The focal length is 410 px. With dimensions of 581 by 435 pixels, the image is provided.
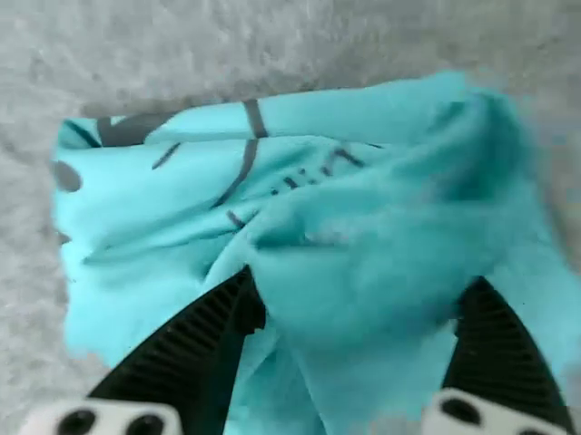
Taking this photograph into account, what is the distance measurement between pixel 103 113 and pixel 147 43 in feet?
0.09

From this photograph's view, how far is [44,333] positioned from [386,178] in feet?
0.49

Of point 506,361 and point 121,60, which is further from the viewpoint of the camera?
point 121,60

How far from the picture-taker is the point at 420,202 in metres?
0.13

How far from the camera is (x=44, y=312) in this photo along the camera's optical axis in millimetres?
167

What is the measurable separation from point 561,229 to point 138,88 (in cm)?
16.0

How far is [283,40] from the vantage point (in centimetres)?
13.2

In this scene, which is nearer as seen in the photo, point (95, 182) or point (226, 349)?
point (226, 349)

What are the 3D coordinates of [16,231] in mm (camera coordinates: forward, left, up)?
(152, 97, -7)

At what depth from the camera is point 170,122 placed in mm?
136

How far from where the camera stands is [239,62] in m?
0.13

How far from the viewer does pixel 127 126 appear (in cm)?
13.7

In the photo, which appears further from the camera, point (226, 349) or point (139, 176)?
point (139, 176)

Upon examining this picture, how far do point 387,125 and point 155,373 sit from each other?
9.8 centimetres

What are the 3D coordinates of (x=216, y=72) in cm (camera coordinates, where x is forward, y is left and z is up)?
(13.5, 2.1, 4.6)

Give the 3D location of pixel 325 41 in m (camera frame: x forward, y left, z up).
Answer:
(0.133, -0.014, 0.055)

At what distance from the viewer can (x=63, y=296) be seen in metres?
0.16

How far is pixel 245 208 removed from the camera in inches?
5.39

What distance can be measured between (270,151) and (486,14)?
8.0 centimetres

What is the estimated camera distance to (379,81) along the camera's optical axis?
0.14 metres

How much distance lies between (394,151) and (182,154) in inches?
2.68
